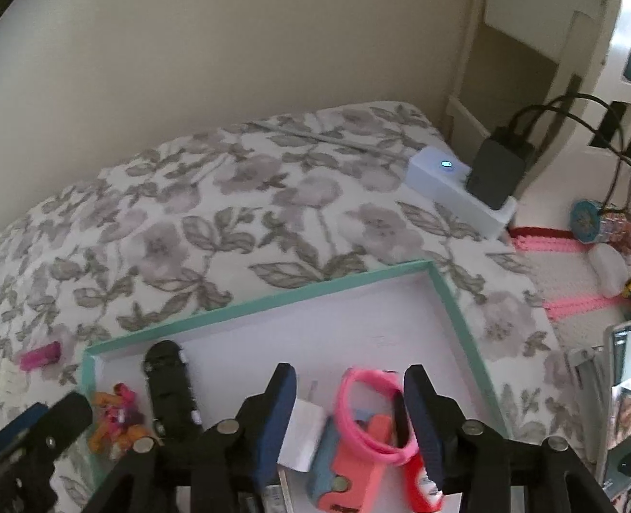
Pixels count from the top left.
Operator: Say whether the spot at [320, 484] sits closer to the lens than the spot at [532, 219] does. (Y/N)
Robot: Y
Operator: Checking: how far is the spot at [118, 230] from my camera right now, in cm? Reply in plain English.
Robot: Close to 29.2 centimeters.
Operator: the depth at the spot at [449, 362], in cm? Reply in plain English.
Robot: 19.2 centimeters, roughly.
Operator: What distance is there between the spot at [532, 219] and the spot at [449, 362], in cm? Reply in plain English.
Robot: About 20.3 centimeters, straight-line.
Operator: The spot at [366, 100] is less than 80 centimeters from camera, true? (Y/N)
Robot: Y
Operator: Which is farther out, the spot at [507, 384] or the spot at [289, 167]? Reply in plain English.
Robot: The spot at [289, 167] lies farther out.
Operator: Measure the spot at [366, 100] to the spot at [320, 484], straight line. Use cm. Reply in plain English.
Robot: 49.9 centimeters or so.
